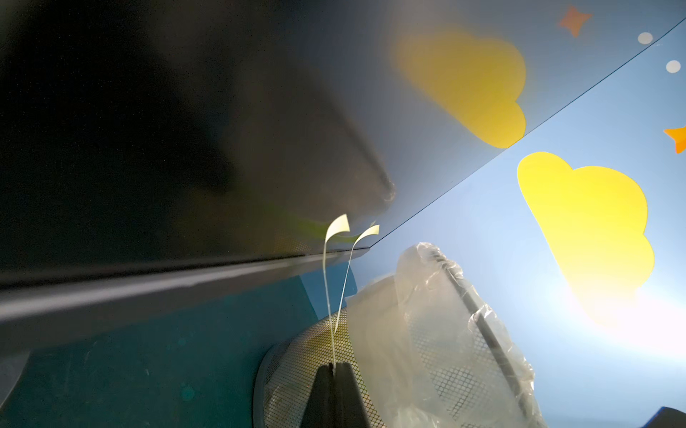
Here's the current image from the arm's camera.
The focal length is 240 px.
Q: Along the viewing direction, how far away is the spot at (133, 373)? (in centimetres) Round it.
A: It's 19cm away.
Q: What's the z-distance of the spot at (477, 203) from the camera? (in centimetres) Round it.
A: Maybe 52cm.
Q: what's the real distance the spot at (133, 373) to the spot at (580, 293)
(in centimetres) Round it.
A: My estimate is 71cm.
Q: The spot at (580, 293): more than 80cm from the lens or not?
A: no
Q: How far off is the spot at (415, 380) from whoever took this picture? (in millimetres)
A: It's roughly 199mm from the lens.
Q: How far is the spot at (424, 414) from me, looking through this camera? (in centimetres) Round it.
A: Close to 19cm.
